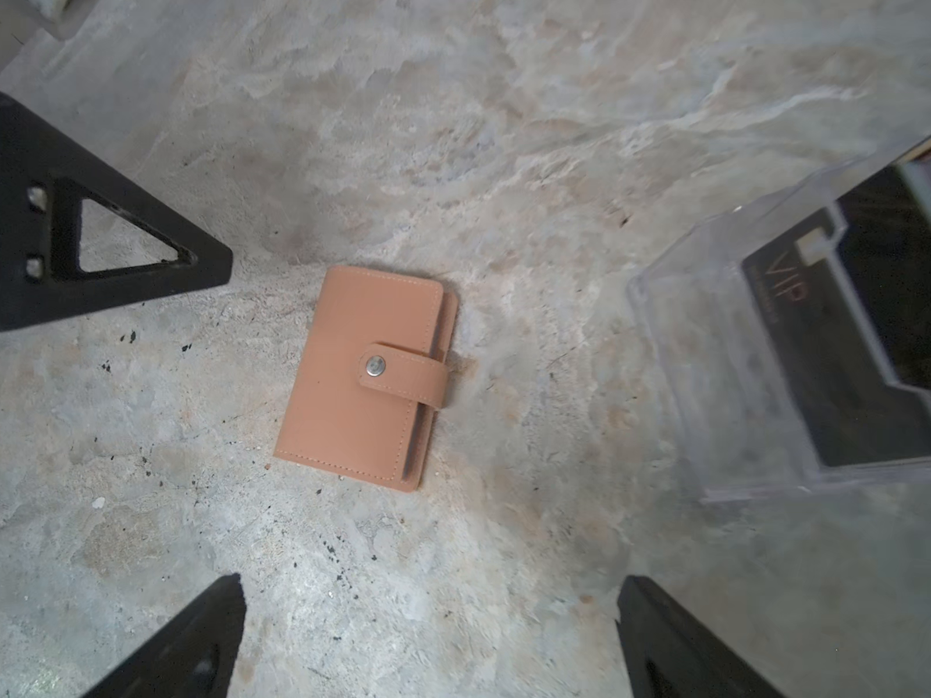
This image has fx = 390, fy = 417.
How much further along its pointing direction must the tool tip go to reach the level of the card holder @ (x=368, y=374)?
12.0 centimeters.
How much further along its pointing direction must the tool tip go to reach the level of the credit cards @ (x=887, y=338)?
5.9 centimeters.
Which way should the end effector shift to line up with the credit cards @ (x=887, y=338), left or right?
Right.
